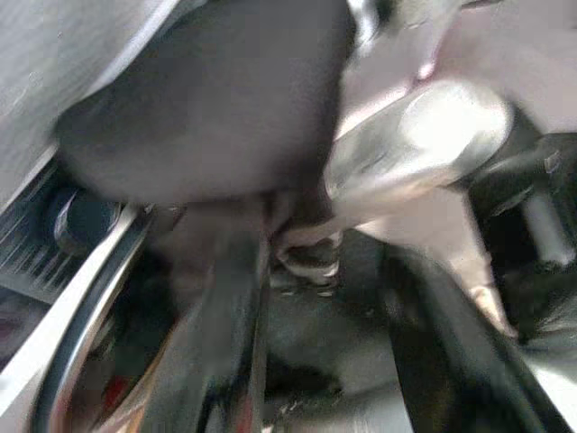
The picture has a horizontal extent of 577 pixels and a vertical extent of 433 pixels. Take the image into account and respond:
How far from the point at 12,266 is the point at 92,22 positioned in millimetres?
158

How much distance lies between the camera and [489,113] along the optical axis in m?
0.305

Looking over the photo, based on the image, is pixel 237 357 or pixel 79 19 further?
pixel 79 19

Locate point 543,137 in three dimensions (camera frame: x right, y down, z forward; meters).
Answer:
(0.201, -0.062, 0.292)

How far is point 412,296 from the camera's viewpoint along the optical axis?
0.247ft

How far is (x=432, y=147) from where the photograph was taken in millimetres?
296

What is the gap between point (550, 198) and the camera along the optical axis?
266mm

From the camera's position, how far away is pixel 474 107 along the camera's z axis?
30.9 centimetres

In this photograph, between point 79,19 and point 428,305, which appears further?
point 79,19

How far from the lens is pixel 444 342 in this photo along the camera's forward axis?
0.211ft

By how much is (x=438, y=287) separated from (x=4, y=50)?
19.1cm

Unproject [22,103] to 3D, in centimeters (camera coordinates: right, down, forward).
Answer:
(-12.8, -5.3, 17.1)

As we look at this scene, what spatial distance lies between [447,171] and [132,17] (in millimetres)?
250

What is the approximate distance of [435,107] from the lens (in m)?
0.315

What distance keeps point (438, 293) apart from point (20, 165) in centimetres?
22.3

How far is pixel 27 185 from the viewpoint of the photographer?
0.705ft

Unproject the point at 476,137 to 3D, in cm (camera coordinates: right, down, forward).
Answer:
(14.9, -6.3, 29.5)

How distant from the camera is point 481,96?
1.044 feet

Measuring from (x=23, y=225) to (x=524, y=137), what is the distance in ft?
1.221

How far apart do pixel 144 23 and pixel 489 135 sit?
27.3cm
